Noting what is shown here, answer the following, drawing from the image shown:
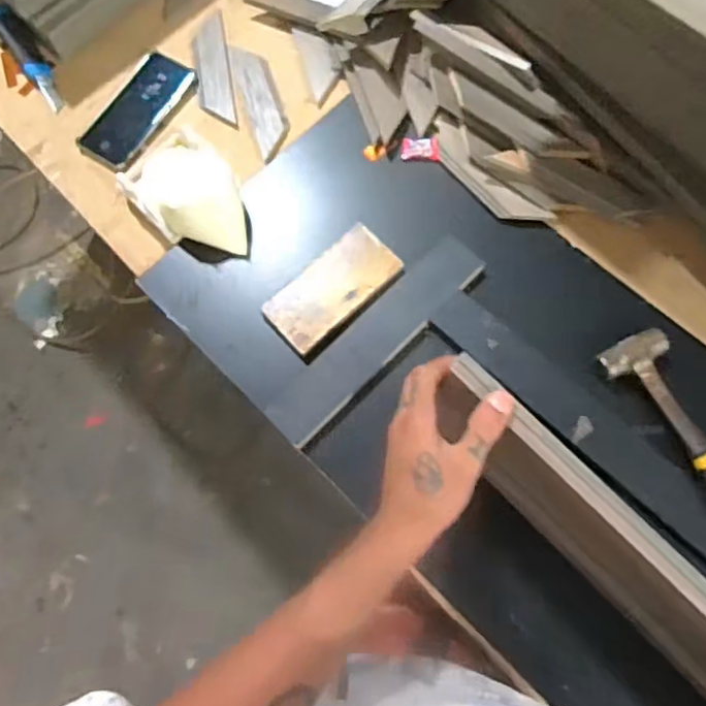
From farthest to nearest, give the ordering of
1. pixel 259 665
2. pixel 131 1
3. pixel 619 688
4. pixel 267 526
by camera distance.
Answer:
pixel 267 526 → pixel 131 1 → pixel 619 688 → pixel 259 665

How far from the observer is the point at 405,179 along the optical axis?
73.0 cm

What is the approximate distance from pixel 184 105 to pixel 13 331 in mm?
1124

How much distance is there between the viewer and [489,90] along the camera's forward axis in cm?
71.0

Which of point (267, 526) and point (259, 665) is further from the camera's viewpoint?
point (267, 526)

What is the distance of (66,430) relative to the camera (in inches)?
60.69

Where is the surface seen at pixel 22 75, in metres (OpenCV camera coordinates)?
(-0.438, -0.367, 0.814)

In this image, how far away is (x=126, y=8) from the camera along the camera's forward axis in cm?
81.2

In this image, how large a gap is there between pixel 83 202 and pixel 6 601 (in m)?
1.100

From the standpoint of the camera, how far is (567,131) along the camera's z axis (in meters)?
0.689

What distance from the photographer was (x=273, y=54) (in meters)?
0.796

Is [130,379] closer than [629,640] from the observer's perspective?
No

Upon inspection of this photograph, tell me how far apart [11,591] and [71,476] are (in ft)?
0.918

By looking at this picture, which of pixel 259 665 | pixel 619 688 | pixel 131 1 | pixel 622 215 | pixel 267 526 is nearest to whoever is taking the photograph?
pixel 259 665

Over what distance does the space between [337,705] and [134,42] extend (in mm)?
826

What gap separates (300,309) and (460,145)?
10.63 inches

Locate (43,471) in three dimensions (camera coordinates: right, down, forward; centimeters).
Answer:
(-75.7, 28.9, 150.6)

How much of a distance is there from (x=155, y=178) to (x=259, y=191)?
12.1 cm

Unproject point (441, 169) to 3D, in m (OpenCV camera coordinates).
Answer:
(0.103, -0.215, 0.716)

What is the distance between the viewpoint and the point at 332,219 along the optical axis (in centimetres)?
73.2

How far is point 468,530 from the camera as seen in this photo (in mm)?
613

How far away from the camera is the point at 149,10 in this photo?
2.713 feet

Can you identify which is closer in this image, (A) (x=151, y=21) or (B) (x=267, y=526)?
(A) (x=151, y=21)
